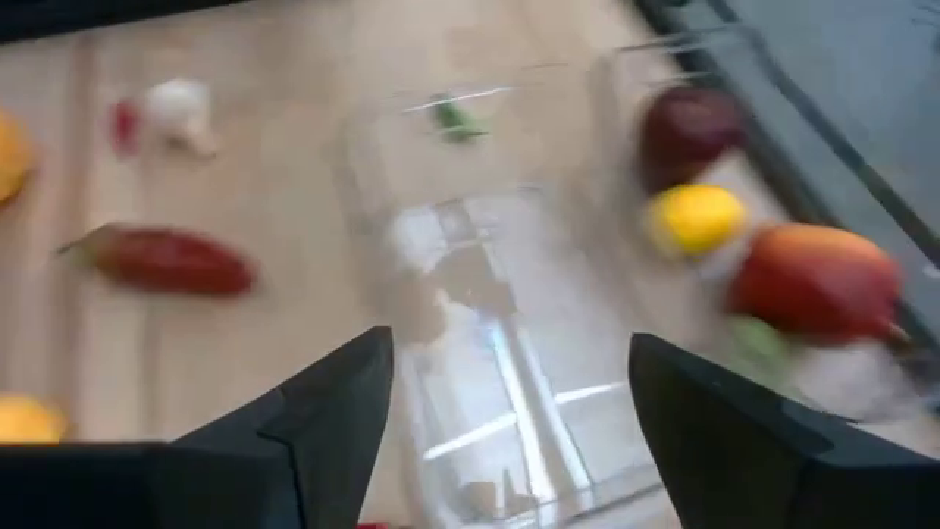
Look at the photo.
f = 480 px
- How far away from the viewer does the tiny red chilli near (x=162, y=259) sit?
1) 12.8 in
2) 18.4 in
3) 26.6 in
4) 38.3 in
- 1)
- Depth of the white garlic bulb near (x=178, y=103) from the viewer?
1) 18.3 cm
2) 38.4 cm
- 2)
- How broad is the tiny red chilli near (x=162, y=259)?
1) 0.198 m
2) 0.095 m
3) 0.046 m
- 3)
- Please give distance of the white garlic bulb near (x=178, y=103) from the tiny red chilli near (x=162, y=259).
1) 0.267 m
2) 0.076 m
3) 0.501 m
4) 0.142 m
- 4)
